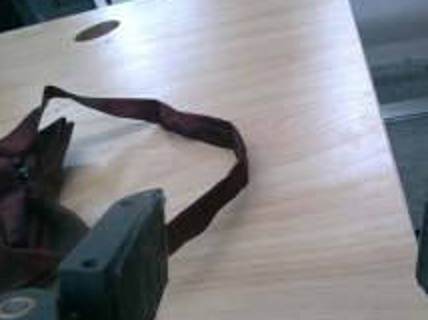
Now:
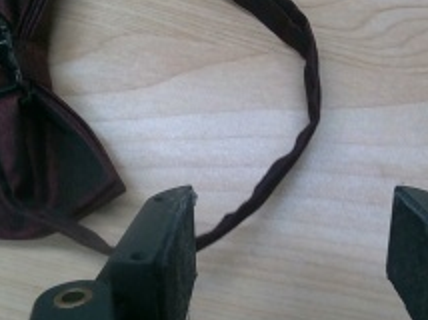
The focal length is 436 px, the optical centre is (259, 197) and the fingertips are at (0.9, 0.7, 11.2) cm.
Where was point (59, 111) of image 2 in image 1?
[54, 207]
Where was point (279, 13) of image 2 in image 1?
[215, 130]
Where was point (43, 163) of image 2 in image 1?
[39, 239]
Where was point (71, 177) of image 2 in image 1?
[58, 243]
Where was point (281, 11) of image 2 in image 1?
[215, 128]
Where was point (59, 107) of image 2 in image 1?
[55, 206]
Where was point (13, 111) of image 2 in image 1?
[20, 198]
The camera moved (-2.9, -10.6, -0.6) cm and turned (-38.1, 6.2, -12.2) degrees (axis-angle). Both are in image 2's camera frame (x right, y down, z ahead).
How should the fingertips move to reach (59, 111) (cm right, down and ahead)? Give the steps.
In image 1: (54, 207)
Lens distortion: small
With the camera's turn undone = (54, 207) rotated by (38.1, -6.2, 12.2) degrees = (-41, -216)
Parallax in y = -216 − 111 = -327 px
Pixels from centre = -216 − 197 = -413 px
Depth = (focal length × move down − pixels from centre × move ahead) / parallax = (436 × (-10.6) − (-413) × (-0.6)) / (-327) = (-4621.6 − 247.8) / (-327) = -4869.4 / (-327) = 14.9 cm
Right of the camera = (x − centre x) × depth / focal length = (59 − 259) × 14.9 / 436 = -6.8 cm
Down from the camera = (y − centre y) × depth / focal length = (111 − 197) × 14.9 / 436 = -2.9 cm
From the fingertips = (right, down, depth) − fingertips = (-6.8, -2.9, 14.9) − (0.9, 0.7, 11.2) = (-7.7, -3.6, 3.7) cm
Between the fingers? no
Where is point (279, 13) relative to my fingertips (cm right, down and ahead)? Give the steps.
In image 1: (215, 130)
Lens distortion: small
With the camera's turn undone = (215, 130) rotated by (38.1, -6.2, 12.2) degrees = (198, -293)
Parallax in y = -293 − 13 = -306 px
Pixels from centre = -293 − 197 = -490 px
Depth = (focal length × move down − pixels from centre × move ahead) / parallax = (436 × (-10.6) − (-490) × (-0.6)) / (-306) = (-4621.6 − 294) / (-306) = -4915.6 / (-306) = 16.1 cm
Right of the camera = (x − centre x) × depth / focal length = (279 − 259) × 16.1 / 436 = 0.7 cm
Down from the camera = (y − centre y) × depth / focal length = (13 − 197) × 16.1 / 436 = -6.8 cm
From the fingertips = (right, down, depth) − fingertips = (0.7, -6.8, 16.1) − (0.9, 0.7, 11.2) = (-0.2, -7.5, 4.9) cm
Between the fingers? no
